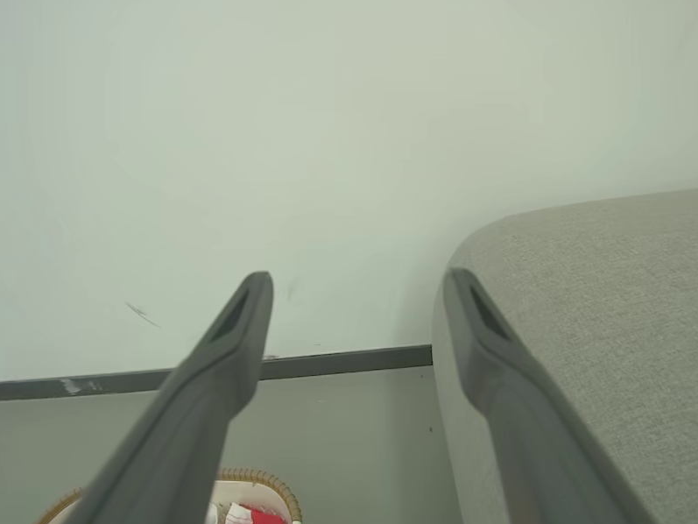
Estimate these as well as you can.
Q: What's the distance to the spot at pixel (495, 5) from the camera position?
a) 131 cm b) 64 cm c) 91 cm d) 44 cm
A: d
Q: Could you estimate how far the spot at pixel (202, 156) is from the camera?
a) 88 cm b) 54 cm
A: b
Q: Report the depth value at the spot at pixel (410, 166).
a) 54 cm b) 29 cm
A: a
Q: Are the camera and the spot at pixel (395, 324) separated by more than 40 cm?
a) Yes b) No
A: a
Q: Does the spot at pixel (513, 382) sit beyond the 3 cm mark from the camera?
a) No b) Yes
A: b
